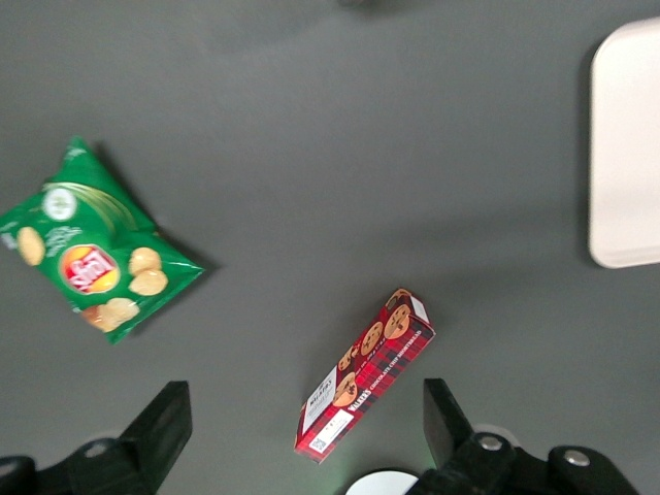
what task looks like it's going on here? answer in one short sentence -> a gripper seems to be about to pick up one of the packaged snacks on the grey surface.
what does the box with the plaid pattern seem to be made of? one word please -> cardboard
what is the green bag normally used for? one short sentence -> it's used to hold potato chips and keep them fresh.
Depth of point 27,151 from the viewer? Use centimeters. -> around 48.4 cm
